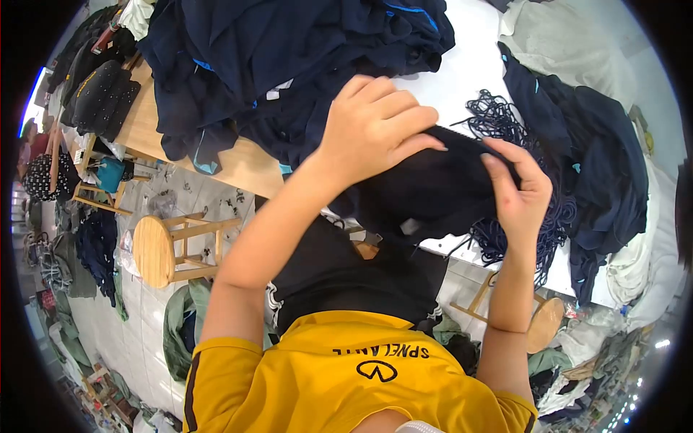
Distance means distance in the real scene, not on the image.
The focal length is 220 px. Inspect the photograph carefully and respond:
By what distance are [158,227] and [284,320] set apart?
0.651 m

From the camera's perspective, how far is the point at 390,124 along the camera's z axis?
0.550 feet

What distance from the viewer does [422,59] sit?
0.396 meters

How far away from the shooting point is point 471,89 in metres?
0.491

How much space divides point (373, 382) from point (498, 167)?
0.879 feet

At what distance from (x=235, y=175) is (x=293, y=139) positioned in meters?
0.178

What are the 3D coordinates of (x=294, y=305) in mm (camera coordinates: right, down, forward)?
(-120, 184, 419)

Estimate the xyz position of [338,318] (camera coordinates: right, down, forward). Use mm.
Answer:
(-26, 175, 350)

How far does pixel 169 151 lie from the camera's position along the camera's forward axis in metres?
0.413

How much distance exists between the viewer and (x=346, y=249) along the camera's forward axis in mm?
567

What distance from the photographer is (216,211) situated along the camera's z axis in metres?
1.191

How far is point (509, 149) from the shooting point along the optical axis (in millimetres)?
162

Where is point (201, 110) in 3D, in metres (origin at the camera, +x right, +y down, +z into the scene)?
(-0.330, -0.226, 0.359)

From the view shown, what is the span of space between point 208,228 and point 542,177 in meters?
1.178

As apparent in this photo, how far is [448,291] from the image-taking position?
4.120ft

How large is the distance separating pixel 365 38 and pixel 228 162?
41.0 centimetres

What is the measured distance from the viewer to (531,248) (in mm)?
193
